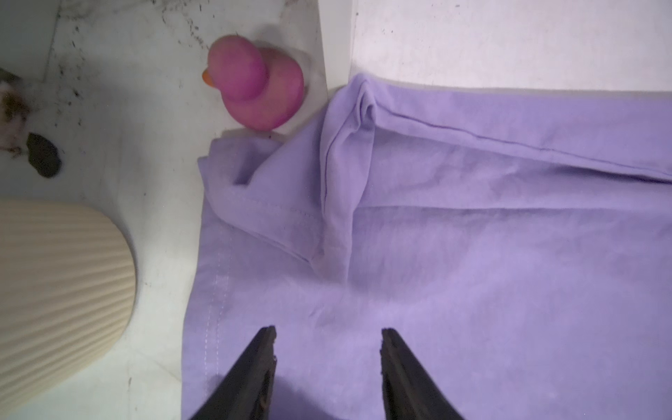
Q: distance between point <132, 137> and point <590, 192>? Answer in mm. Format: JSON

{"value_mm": 280}

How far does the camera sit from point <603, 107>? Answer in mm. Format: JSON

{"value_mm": 140}

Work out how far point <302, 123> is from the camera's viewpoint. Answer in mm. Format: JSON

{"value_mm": 149}

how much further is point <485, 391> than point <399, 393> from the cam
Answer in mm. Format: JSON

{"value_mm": 55}

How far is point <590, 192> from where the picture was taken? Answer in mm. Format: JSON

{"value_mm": 134}

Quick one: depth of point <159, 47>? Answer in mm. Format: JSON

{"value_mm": 158}

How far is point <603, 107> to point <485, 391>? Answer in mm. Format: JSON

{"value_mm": 165}

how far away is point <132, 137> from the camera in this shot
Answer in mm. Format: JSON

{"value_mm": 154}

